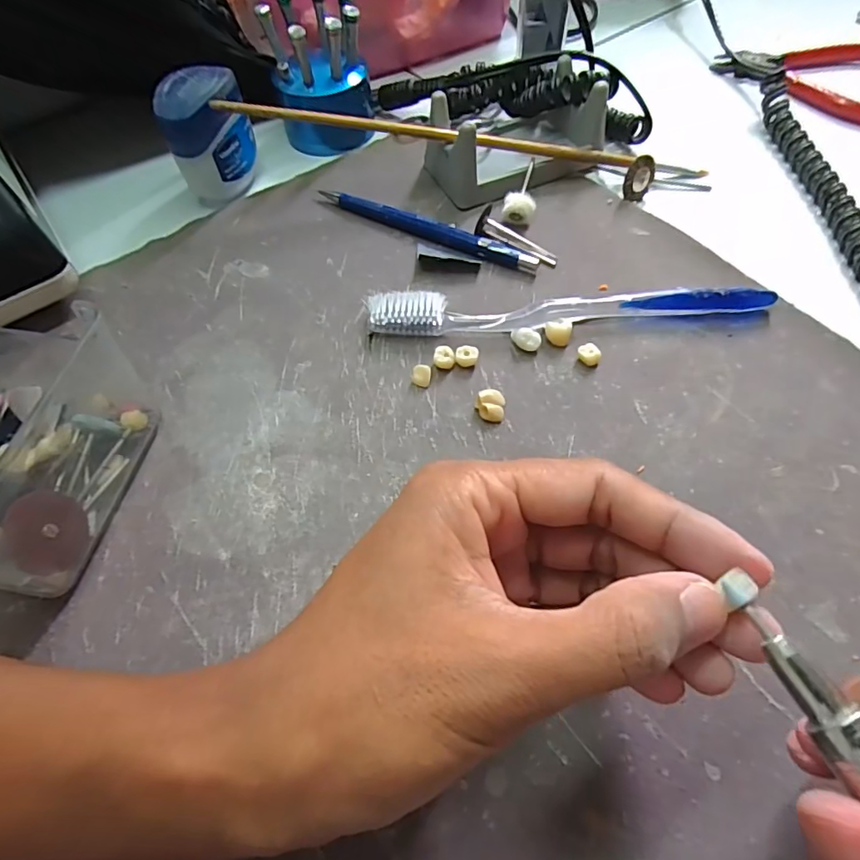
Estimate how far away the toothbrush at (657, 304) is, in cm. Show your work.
Edge pixels: (366, 314), (769, 309)
Real size parallel to the image plane ~ 19.0 cm
Apparent size = sqrt((769 - 366)**2 + (314 - 309)**2) = 403 px
Focal length ~ 510 px
Distance = focal length * real size / apparent size = 510 * 19.0 / 403 = 24.0 cm
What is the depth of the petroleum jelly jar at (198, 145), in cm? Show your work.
Edge pixels: (182, 68), (238, 197)
Real size parallel to the image plane ~ 8.0 cm
Apparent size = sqrt((238 - 182)**2 + (197 - 68)**2) = 141 px
Distance = focal length * real size / apparent size = 510 * 8.0 / 141 = 28.9 cm
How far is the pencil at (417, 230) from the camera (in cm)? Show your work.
Edge pixels: (320, 194), (539, 267)
Real size parallel to the image plane ~ 12.6 cm
Apparent size = sqrt((539 - 320)**2 + (267 - 194)**2) = 231 px
Distance = focal length * real size / apparent size = 510 * 12.6 / 231 = 27.8 cm
